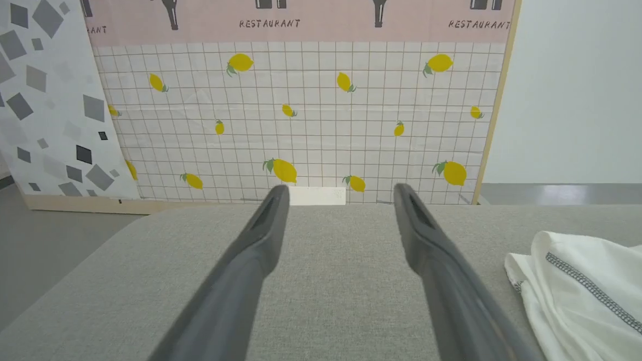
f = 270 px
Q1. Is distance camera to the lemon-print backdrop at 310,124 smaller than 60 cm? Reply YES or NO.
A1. NO

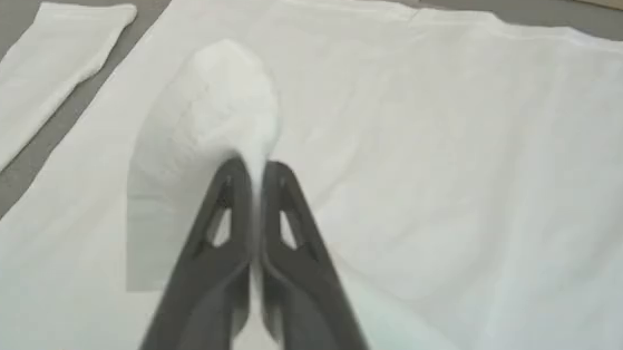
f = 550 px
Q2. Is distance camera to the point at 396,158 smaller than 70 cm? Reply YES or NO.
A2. YES

